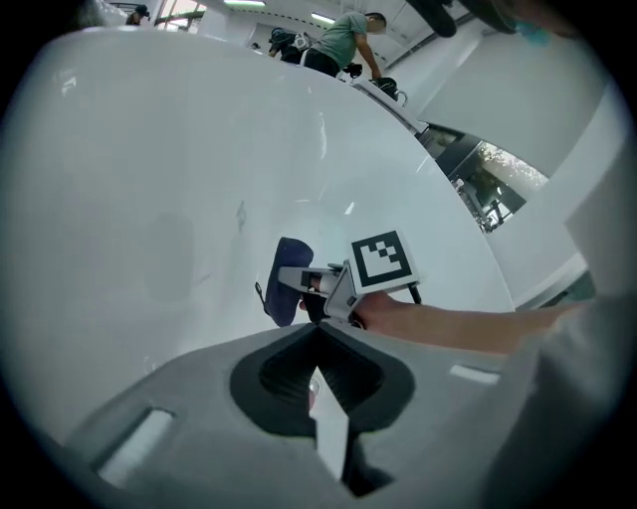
Q: When you look at this picture and think about how far things are from the camera, which would you say is nearer, pixel (x=295, y=216) or pixel (x=391, y=305)?
A: Pixel (x=391, y=305).
Q: How far is pixel (x=425, y=334) from pixel (x=375, y=281), in centimeters?
A: 8.0 cm.
Q: So how far away from us is pixel (x=438, y=332) in this picture, in centimeters?
A: 11.9 cm.
Q: Okay, pixel (x=425, y=334) versus pixel (x=268, y=299): which one's closer to the camera?
A: Pixel (x=425, y=334).
